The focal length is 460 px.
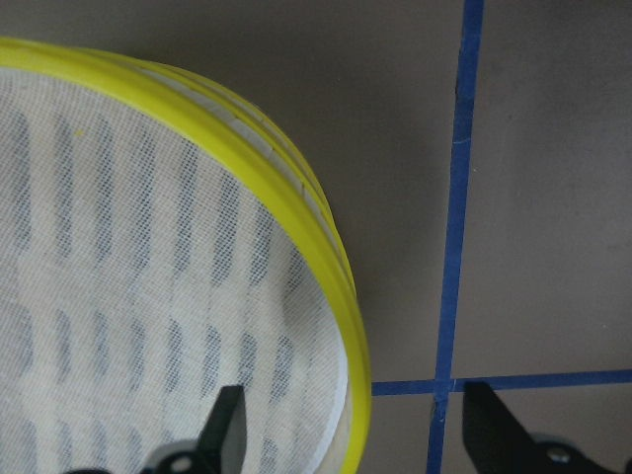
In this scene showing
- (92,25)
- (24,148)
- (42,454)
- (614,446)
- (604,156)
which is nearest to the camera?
(24,148)

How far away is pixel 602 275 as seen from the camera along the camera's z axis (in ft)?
0.893

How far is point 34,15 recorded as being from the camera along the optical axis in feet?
0.703

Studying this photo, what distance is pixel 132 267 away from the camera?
0.559 feet

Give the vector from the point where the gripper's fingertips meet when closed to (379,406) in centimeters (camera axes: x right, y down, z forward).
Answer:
(2.7, 5.0, 13.2)

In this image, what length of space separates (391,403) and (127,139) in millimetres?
225

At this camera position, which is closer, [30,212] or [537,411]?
[30,212]

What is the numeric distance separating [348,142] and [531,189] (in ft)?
0.346

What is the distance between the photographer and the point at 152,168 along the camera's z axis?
0.158m

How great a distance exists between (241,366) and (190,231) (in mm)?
58

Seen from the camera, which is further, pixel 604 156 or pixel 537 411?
pixel 537 411

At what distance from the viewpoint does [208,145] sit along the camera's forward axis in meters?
0.130

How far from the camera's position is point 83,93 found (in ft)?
0.475

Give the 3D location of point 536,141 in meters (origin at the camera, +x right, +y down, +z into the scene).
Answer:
(0.117, -0.051, 0.246)

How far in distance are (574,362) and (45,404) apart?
29.2cm

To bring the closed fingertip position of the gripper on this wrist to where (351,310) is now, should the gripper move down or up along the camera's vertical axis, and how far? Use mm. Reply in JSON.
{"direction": "up", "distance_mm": 35}

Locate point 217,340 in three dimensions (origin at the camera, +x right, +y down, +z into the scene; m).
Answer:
(-0.039, 0.040, 0.179)

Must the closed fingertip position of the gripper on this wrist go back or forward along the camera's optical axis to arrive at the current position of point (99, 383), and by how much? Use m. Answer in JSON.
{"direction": "forward", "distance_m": 0.024}

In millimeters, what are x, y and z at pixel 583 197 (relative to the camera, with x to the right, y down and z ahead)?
(148, -22, 257)

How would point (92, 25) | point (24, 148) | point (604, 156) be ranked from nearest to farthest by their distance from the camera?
point (24, 148) < point (92, 25) < point (604, 156)

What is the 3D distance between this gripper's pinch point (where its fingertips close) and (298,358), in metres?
0.028

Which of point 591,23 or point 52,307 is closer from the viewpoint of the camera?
point 52,307

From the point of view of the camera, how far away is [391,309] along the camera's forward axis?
0.892ft

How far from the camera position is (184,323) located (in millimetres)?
178

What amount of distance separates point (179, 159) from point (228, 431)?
3.49 inches

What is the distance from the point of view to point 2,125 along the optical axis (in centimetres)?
15.0

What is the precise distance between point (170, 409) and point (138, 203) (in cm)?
8.6
